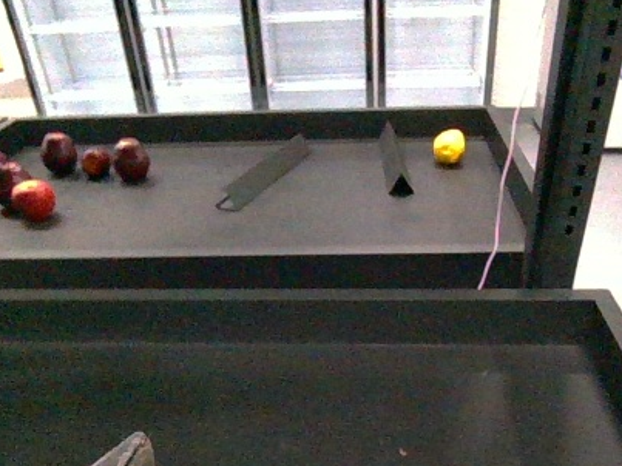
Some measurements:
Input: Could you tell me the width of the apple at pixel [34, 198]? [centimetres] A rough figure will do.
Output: about 8 centimetres
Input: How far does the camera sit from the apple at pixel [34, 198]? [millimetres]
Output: about 1145 millimetres
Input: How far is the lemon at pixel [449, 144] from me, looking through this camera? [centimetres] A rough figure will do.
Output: about 133 centimetres
